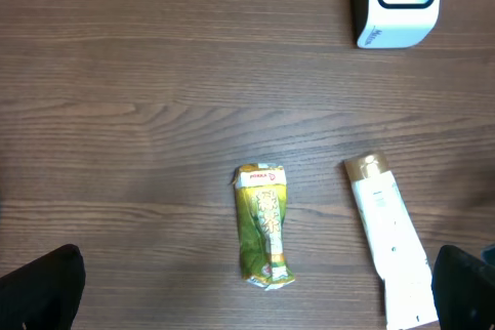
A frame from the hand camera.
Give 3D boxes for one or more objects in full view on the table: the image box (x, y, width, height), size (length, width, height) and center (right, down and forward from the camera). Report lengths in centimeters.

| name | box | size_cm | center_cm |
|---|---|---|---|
| green snack packet | [235, 164, 60, 126] | [13.3, 5.6, 5.6] | [1.7, 6.6, 38.4] |

